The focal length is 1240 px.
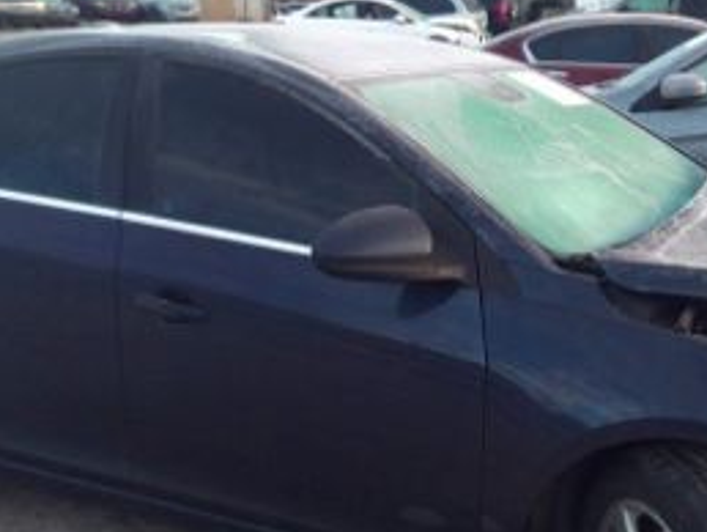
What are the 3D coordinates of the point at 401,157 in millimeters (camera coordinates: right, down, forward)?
(126, -275, 3217)

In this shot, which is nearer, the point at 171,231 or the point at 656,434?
the point at 656,434

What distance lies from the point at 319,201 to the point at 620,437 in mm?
1035

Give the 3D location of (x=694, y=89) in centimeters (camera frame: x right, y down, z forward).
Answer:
(187, -97, 677)

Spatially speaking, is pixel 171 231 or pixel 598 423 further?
pixel 171 231

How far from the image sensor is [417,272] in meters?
3.02

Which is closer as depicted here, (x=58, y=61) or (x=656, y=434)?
(x=656, y=434)

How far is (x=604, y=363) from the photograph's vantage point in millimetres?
2831

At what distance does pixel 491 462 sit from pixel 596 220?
785 millimetres

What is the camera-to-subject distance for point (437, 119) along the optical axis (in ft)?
11.4

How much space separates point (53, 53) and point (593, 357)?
2025 millimetres

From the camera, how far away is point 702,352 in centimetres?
275

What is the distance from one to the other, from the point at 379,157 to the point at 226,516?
109cm

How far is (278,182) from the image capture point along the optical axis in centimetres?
340

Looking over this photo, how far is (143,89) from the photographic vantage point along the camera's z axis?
3693 mm

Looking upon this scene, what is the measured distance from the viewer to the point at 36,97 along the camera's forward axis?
12.9ft

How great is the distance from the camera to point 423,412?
10.1 ft

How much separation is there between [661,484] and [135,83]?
6.33 ft

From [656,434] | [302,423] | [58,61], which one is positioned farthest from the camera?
[58,61]

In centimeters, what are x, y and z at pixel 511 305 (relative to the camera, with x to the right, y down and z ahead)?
(38, 10, 297)

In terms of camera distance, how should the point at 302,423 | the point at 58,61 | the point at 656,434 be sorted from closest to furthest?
the point at 656,434 < the point at 302,423 < the point at 58,61

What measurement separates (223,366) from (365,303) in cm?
48

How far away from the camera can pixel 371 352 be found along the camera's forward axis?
123 inches
